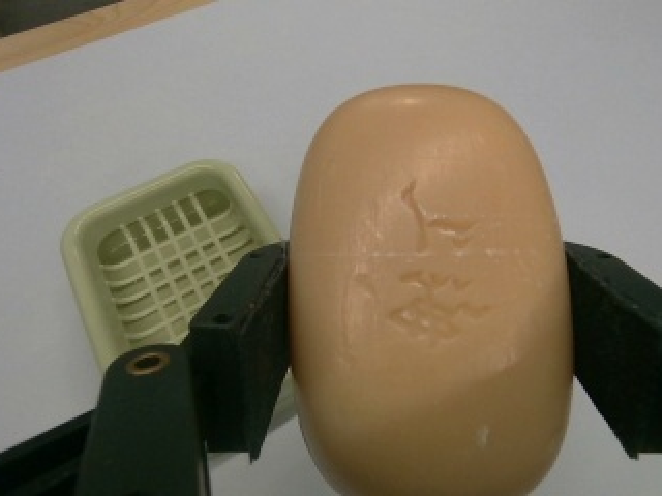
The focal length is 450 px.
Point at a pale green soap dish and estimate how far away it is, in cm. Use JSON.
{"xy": [156, 242], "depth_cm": 21.6}
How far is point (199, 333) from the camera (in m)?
0.067
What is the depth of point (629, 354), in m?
0.072
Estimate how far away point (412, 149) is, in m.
0.083
